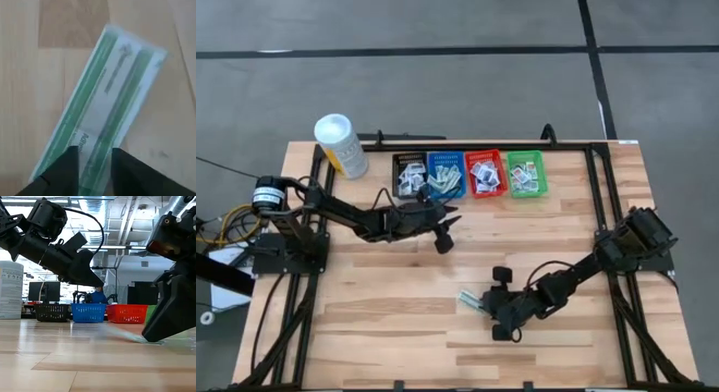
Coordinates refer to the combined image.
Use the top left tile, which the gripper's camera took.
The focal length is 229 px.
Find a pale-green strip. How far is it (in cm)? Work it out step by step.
Location: (102, 102)
Edges: (68, 102), (127, 131)
Size in pixels = sqrt((127 - 68)^2 + (131 - 102)^2) = 66 px
Actual size: about 2.5 cm
Depth = focal length * actual size / size in pixels = 229 * 2.5 / 66 = 8.7 cm
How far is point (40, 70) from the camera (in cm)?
8.9
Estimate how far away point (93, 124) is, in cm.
8.6
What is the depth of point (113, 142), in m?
0.085
